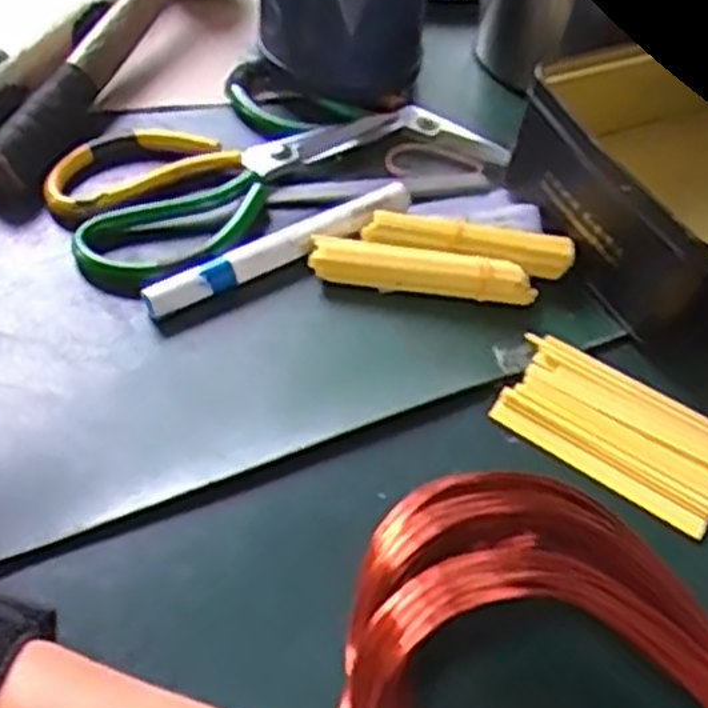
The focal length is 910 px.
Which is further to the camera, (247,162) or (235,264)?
(247,162)

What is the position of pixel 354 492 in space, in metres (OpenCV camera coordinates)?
(0.000, 0.056, 0.369)

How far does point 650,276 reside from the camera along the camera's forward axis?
1.327 feet

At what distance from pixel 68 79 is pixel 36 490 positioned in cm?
25.2

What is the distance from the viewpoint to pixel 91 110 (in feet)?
1.69

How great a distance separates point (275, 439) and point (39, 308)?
0.445 ft

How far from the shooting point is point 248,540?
13.97 inches

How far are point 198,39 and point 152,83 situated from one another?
0.215ft

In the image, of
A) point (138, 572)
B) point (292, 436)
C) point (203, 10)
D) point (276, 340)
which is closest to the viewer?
point (138, 572)

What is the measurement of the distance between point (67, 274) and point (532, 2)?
1.039ft

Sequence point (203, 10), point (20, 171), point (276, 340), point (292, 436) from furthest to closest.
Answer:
point (203, 10)
point (20, 171)
point (276, 340)
point (292, 436)

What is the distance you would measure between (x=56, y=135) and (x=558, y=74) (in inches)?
10.58

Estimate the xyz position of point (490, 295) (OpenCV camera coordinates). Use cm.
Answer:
(6.5, -2.8, 43.0)

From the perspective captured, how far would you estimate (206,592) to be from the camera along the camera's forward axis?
0.34 m

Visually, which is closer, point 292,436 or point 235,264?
point 292,436

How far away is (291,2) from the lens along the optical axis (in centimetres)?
51.3

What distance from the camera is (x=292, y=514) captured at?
1.185 feet

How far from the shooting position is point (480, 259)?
1.411 feet

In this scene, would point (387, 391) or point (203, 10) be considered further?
point (203, 10)

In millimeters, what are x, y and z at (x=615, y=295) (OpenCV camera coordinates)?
(123, -27, 423)

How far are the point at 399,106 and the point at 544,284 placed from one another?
0.16 m

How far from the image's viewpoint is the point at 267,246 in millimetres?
438

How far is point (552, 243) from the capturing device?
1.442 ft
